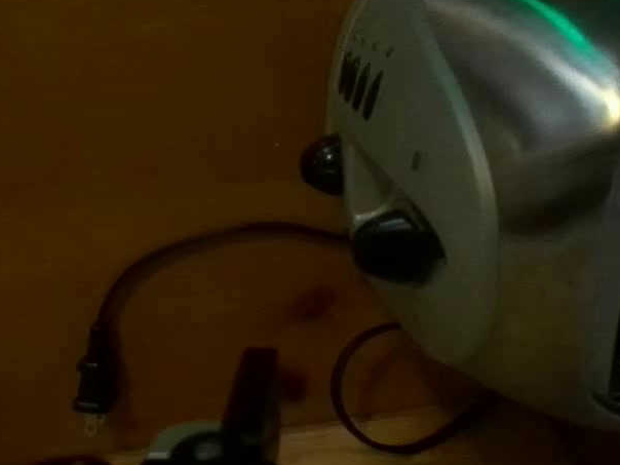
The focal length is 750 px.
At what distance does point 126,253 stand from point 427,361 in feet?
0.570

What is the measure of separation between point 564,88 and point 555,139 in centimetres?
1.4

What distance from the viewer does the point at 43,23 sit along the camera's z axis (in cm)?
33.2

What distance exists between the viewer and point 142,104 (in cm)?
34.9

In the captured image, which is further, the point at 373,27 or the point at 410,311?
the point at 373,27

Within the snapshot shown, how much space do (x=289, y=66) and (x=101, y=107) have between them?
3.43 inches

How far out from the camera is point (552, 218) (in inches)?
7.51

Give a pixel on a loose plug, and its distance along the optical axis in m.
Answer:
(97, 383), 0.387 m

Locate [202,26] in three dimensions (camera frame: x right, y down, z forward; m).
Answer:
(-0.046, -0.090, 0.337)

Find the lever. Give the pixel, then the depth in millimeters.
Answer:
(398, 244), 213 millimeters

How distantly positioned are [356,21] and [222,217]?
0.410ft

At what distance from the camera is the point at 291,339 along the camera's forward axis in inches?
16.00

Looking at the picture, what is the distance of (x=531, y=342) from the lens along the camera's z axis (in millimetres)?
205

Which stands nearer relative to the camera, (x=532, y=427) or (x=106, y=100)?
(x=106, y=100)

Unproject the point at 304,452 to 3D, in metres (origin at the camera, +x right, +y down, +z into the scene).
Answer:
(-0.003, 0.124, 0.417)

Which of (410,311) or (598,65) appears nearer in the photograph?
(598,65)

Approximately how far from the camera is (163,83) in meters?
0.345

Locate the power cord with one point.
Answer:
(257, 228)

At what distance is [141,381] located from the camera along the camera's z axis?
409 mm

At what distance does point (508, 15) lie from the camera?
8.69 inches
